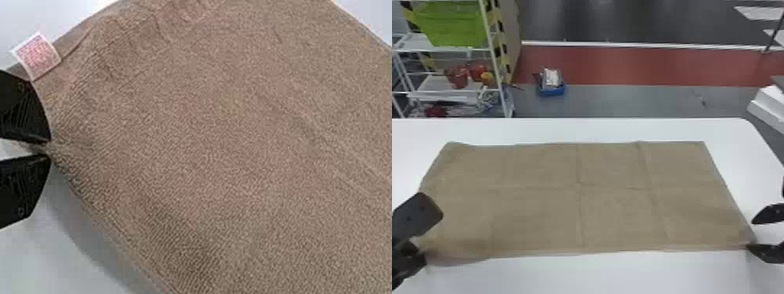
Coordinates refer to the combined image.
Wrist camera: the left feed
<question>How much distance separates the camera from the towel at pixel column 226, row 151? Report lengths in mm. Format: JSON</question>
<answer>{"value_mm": 241}</answer>
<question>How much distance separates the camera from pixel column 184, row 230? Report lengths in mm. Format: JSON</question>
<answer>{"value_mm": 209}</answer>
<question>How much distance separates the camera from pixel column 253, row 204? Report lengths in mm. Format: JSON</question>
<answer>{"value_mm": 228}</answer>
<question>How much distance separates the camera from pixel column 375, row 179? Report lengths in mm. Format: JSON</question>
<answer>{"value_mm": 269}</answer>
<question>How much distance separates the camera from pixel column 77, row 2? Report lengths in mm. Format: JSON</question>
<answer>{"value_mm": 257}</answer>
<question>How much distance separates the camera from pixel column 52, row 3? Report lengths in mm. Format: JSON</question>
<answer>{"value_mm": 248}</answer>
